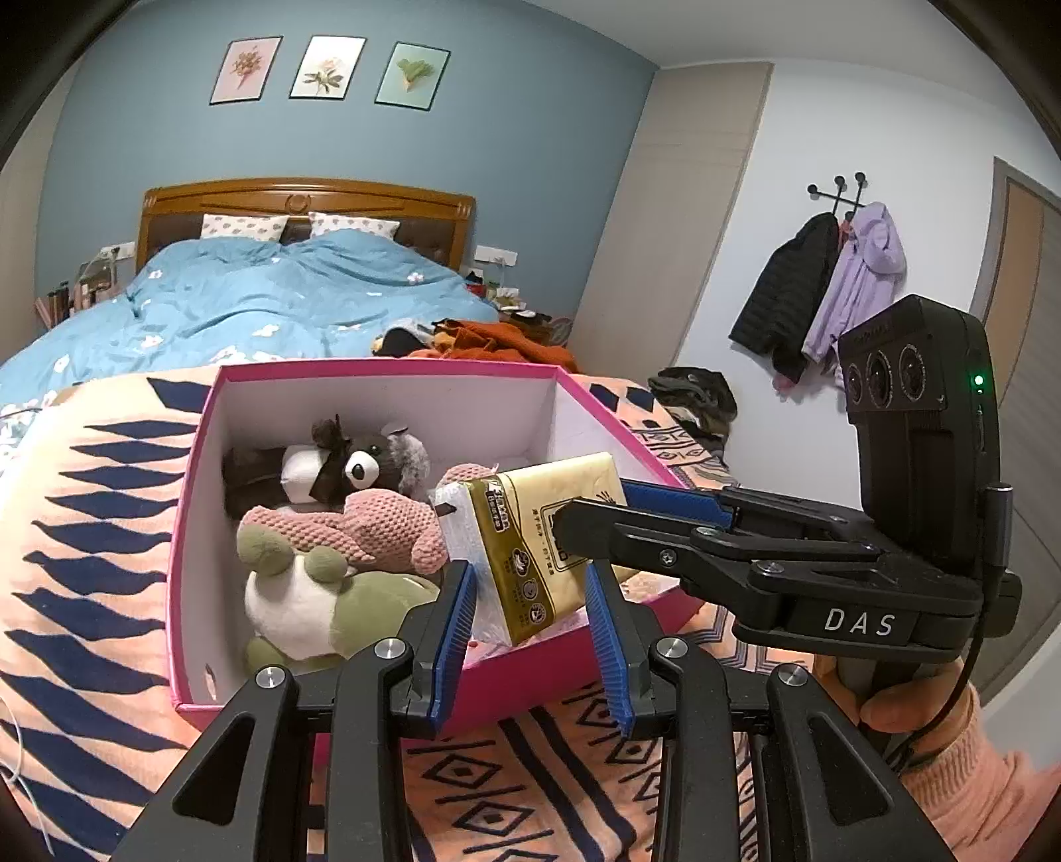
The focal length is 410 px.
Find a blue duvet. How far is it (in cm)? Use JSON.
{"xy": [207, 300], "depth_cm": 85.4}
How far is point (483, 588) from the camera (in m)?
0.121
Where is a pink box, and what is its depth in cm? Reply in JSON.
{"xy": [506, 414], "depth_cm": 37.7}
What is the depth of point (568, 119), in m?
1.647
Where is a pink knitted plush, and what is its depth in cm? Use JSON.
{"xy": [384, 531], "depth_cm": 22.9}
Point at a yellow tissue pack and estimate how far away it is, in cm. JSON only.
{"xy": [499, 522], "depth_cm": 12.3}
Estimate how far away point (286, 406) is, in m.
0.264
